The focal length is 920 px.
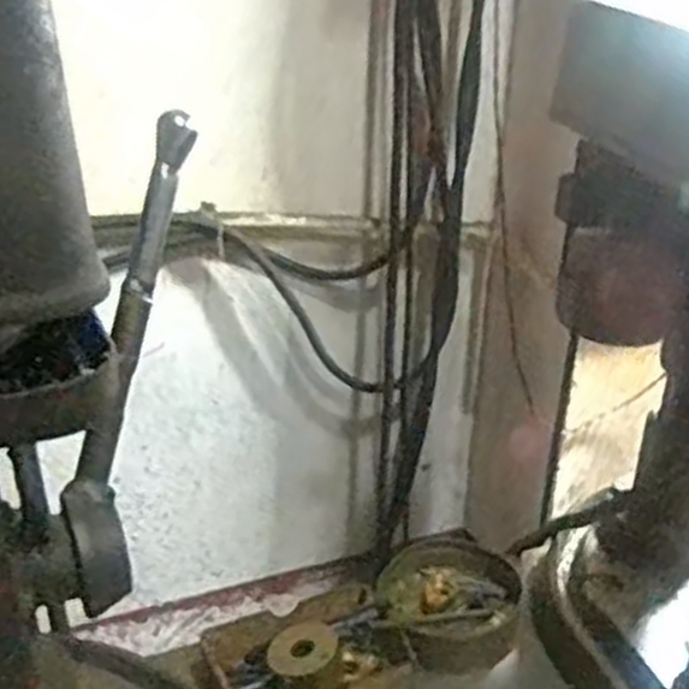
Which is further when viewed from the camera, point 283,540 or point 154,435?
point 283,540

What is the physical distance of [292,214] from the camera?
1.439 m

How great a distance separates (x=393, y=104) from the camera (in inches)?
56.12

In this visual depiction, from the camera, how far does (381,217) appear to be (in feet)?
4.840

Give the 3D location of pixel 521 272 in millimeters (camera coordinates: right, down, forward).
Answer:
(291, -114, 1511)

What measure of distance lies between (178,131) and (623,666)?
24.42 inches

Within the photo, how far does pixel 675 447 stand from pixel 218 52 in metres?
0.845

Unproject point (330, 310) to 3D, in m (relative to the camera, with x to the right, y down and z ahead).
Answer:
(-0.017, -0.048, 1.533)

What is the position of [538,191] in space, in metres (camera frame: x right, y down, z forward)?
(0.309, -0.236, 1.471)

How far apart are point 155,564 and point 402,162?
2.582 feet

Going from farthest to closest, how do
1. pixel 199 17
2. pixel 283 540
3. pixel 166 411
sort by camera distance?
1. pixel 283 540
2. pixel 166 411
3. pixel 199 17

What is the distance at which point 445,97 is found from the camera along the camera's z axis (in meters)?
1.431

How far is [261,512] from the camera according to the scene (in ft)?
5.444

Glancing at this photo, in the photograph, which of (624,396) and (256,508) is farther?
(256,508)

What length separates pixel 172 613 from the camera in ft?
5.439

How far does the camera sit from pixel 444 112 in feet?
4.710

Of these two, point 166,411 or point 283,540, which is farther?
point 283,540

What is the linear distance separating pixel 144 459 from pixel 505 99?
797mm

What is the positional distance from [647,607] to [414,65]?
0.870 m

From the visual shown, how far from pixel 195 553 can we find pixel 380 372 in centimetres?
45.7

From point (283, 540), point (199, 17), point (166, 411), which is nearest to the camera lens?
point (199, 17)

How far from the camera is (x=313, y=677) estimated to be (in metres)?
0.843

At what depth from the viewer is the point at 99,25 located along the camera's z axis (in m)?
1.335
